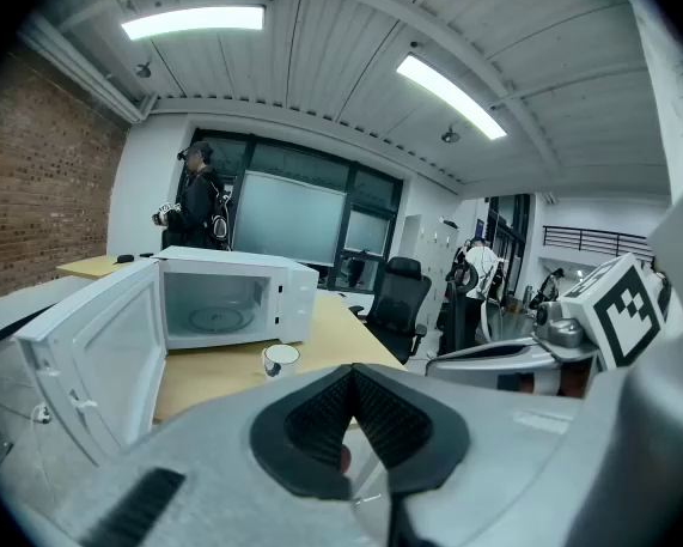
hey which is further back, the cup at (279, 359) or pixel (242, 137)
1: pixel (242, 137)
2: the cup at (279, 359)

1

Pixel (363, 292) farther than pixel (202, 342) by?
1: 1.1 meters
2: 0.5 meters
3: 2.4 meters

3

From the camera, how far is pixel (291, 195)?
1: 2.2 meters
2: 1.0 meters

1

